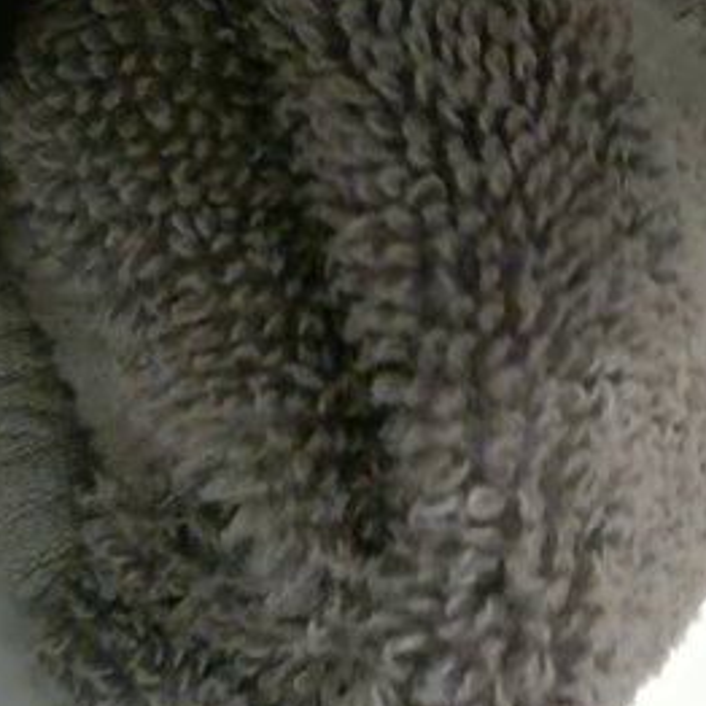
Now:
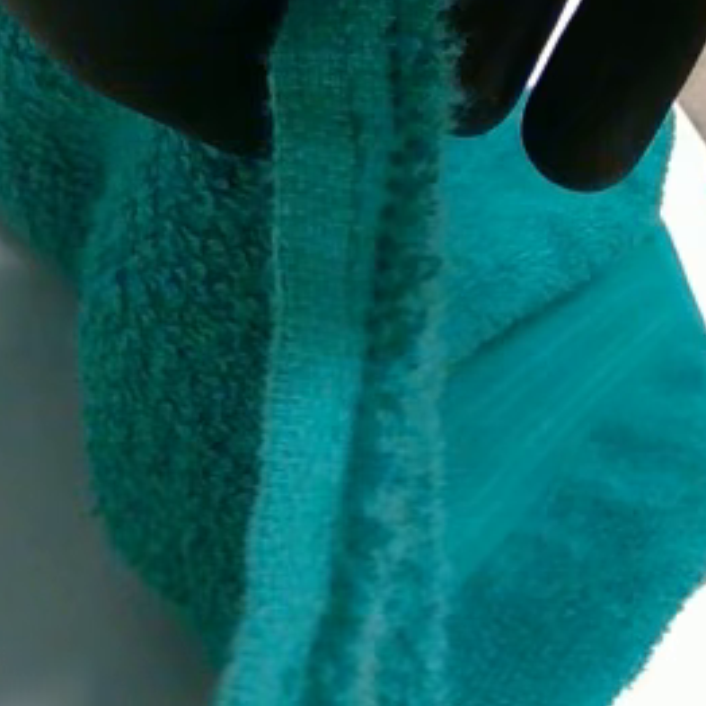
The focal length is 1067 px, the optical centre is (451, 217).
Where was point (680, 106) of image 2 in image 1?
out of view
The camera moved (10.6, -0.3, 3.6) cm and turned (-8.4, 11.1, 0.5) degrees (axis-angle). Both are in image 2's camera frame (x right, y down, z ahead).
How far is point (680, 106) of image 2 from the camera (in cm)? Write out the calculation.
Match in image 1: out of view, so can't triangulate
Depth ≈ 62.7 cm
